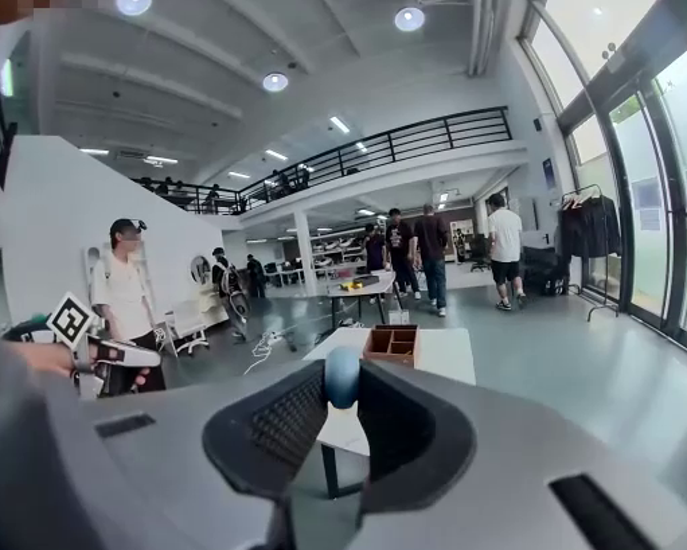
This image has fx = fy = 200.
What distance is the box at (x=393, y=346) from the camera at? No need to be exact.
Answer:
Around 0.7 m
I need to know: is point (x=422, y=160) nearer the camera than point (x=484, y=305) is? (yes/no)
Answer:
No
How far back from the lens is point (x=438, y=210)? No need to be exact.
Answer:
Around 6.4 m
Quick one: depth of point (x=511, y=172)? No need to be exact.
Answer:
Around 3.5 m
